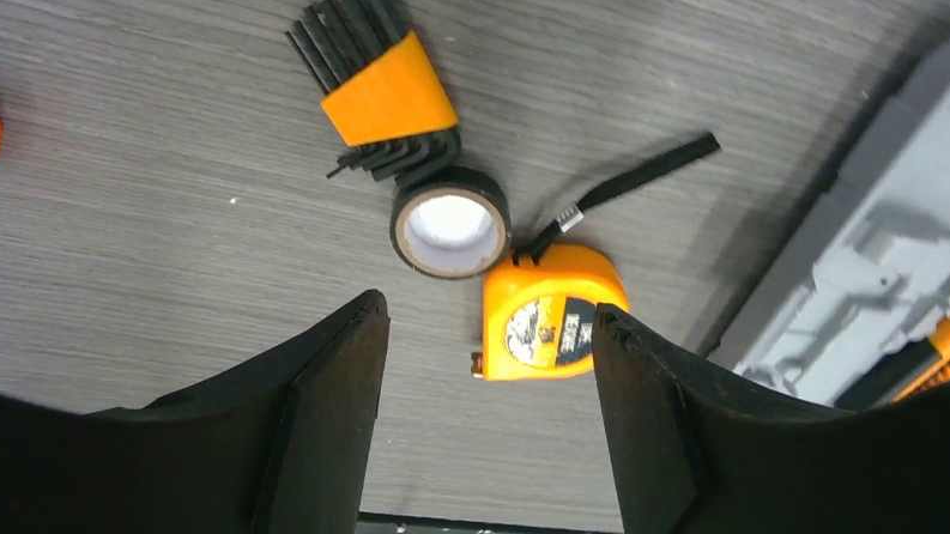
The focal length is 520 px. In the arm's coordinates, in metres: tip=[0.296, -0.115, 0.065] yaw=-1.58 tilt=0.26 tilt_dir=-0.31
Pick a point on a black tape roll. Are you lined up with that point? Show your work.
Black tape roll: pixel (451, 228)
Spot straight below the gripper: (479, 231)
Error right in the image ≈ -0.010 m
Error up in the image ≈ 0.002 m
Image right, in the arm's axes = (cos(yaw), sin(yaw)) = (cos(-1.58), sin(-1.58)) = (-0.009, -1.000)
Image up, in the arm's axes = (-sin(yaw), cos(yaw)) = (1.000, -0.009)
Move = error right × image right + error up × image up = -0.010 × (-0.009, -1.000) + 0.002 × (1.000, -0.009) = (0.002, 0.010) m
New position = tip + move = (0.296, -0.115) + (0.002, 0.010) = (0.298, -0.105) m
Length of the move = √(0.002² + 0.010²) = 0.010 m
Lined up (within 0.02 m)? 0.010 < 0.02, so yes
